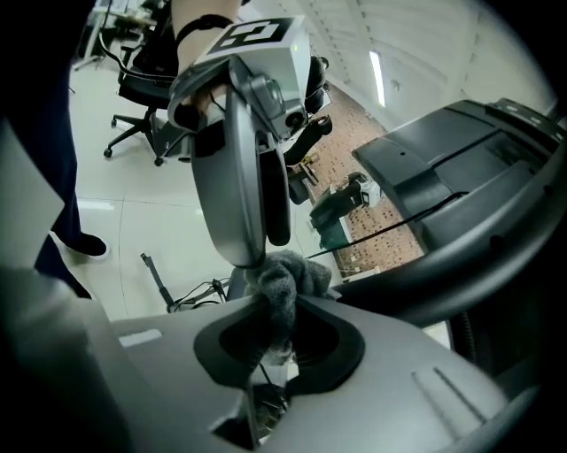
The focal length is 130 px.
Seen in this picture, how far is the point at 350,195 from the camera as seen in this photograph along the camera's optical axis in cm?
197.7

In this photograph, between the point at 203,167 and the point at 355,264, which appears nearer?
the point at 203,167

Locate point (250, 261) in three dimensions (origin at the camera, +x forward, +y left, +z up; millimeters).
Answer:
(69, 18, -19)

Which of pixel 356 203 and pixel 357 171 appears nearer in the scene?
pixel 356 203

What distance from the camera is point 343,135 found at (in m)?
2.969

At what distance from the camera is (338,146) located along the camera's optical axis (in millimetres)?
3049

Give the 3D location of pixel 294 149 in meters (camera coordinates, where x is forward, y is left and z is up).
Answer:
(1.300, -0.113, 0.792)

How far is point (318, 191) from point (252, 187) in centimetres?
356.4

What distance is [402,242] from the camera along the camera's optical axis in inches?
91.92

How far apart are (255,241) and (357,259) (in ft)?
11.327

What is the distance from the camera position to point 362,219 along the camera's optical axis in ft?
8.988

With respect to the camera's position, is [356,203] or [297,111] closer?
[297,111]

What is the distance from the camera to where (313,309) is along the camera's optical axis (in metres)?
0.078

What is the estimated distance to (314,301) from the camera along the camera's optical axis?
8.9cm

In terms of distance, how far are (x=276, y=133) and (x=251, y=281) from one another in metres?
0.143

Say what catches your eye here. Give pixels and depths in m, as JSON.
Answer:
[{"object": "cloth", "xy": [285, 280], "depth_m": 0.097}]

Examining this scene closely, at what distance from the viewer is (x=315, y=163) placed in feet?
11.225

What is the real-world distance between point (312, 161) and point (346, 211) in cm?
198.4
